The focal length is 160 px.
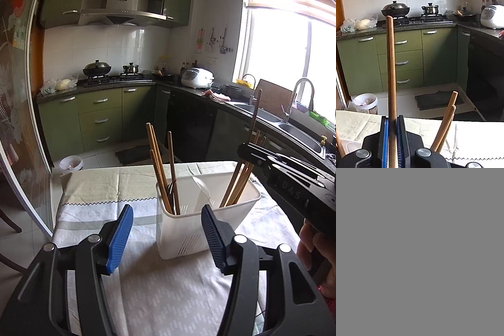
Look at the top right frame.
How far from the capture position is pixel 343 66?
1.586 m

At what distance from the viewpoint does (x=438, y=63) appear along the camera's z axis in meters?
1.797

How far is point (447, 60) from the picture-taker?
1.797 m

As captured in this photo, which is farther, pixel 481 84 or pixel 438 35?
pixel 438 35

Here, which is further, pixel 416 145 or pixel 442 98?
pixel 442 98

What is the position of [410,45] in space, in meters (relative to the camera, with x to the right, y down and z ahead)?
(-0.090, -0.398, 1.638)

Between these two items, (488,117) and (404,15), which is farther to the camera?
(404,15)

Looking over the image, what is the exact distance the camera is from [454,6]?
2.046 metres

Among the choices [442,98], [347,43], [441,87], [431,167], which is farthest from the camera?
[441,87]

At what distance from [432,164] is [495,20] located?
57.23 inches

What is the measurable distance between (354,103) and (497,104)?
1260 mm

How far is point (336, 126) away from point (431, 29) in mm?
1409

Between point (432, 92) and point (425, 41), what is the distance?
60.7 cm

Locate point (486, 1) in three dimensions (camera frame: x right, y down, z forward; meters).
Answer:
(0.845, -0.957, 1.662)

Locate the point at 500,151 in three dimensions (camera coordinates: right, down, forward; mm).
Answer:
(196, 154, 328)

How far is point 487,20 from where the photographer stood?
1.289 meters

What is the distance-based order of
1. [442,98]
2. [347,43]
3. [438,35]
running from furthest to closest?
[442,98]
[438,35]
[347,43]

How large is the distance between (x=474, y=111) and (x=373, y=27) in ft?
4.593

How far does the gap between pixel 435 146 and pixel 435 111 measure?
4.956 ft

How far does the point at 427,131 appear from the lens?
16.02 inches

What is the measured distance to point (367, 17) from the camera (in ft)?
6.165

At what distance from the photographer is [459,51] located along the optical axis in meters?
1.701

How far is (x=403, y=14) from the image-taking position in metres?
1.675
